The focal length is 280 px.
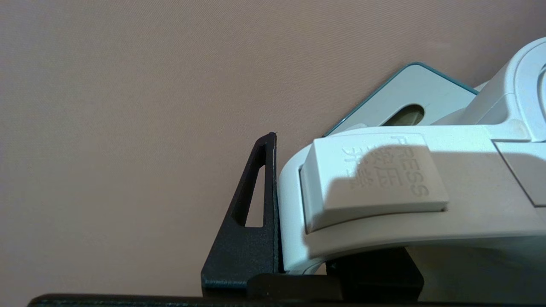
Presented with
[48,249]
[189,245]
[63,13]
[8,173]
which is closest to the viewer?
[63,13]

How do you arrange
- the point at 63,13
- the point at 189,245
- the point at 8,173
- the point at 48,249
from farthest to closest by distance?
the point at 189,245, the point at 48,249, the point at 8,173, the point at 63,13

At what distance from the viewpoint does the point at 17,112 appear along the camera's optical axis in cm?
24.0

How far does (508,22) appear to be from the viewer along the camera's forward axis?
37.7 cm

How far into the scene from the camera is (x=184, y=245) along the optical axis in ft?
1.327

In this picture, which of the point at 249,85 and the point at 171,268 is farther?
the point at 171,268

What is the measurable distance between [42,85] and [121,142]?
80 millimetres

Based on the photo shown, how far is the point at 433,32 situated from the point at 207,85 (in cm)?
28.4

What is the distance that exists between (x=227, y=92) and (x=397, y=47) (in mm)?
215

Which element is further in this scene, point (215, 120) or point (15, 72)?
point (215, 120)

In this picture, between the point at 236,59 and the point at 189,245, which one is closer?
the point at 236,59

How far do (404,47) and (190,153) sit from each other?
0.290 m

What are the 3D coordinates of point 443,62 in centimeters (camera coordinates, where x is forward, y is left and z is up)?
(38.1, -23.3, 12.9)

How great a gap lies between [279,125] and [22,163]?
0.265m

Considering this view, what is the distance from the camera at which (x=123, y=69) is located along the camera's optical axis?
0.248 metres

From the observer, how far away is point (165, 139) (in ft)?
0.988

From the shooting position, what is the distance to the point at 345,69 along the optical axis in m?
0.329

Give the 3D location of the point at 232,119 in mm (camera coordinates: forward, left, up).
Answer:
(313, 47, 41)

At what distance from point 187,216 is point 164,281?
0.472ft

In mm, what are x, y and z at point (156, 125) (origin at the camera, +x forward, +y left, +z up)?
(290, 123, 32)

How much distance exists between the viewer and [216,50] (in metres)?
0.267

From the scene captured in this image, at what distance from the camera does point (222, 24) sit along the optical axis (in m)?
0.254

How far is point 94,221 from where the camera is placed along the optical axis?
330 mm
